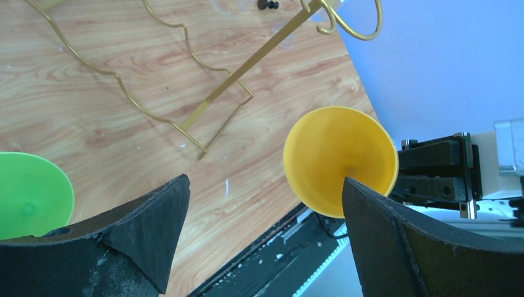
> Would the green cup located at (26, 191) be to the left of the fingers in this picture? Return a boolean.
True
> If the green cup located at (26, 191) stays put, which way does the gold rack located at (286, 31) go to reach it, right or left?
Left.
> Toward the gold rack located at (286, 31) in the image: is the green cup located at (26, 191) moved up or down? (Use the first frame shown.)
Up.
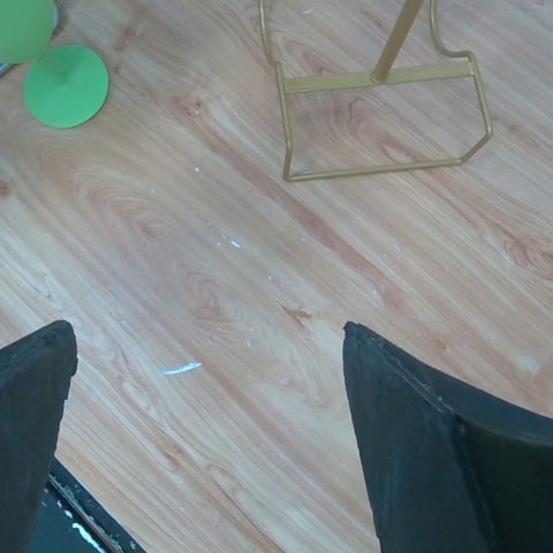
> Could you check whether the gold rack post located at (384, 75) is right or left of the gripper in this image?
Right.
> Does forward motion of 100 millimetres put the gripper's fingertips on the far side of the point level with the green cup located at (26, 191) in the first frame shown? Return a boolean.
True
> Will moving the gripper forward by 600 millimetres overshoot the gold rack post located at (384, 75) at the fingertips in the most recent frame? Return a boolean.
True
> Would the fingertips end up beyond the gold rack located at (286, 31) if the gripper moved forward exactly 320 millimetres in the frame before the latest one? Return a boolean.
True
